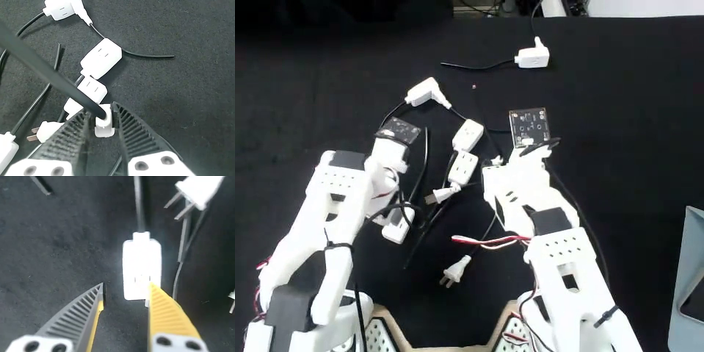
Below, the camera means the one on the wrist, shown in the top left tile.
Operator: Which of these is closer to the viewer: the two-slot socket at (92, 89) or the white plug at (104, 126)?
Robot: the white plug
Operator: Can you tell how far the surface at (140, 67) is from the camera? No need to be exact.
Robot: 215 mm
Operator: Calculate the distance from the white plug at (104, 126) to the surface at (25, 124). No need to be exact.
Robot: 137 mm
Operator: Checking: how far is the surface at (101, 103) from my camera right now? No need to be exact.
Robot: 203 mm
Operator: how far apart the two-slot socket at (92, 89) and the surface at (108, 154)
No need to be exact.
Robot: 73 mm
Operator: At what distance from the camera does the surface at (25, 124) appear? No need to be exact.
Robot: 204 mm
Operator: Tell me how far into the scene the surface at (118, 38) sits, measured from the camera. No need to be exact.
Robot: 232 mm
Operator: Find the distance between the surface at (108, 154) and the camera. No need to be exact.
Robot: 184 mm
